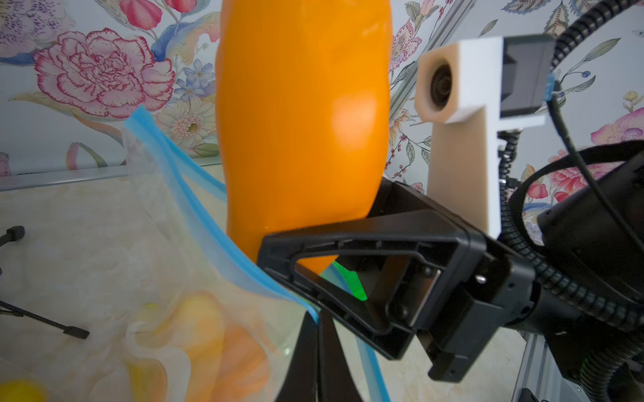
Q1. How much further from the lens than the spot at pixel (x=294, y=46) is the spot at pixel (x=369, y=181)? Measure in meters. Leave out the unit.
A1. 0.03

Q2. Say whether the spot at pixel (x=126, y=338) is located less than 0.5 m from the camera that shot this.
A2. yes

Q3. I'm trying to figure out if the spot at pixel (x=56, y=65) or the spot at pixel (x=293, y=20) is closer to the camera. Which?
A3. spot at pixel (x=293, y=20)

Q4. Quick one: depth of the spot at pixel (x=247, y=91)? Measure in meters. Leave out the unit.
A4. 0.08

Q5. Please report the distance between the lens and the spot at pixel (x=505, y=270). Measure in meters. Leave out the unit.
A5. 0.09

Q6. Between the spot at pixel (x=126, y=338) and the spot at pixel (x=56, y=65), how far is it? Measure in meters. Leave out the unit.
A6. 0.34

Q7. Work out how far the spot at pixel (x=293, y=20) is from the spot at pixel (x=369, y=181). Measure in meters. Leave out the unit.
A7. 0.06

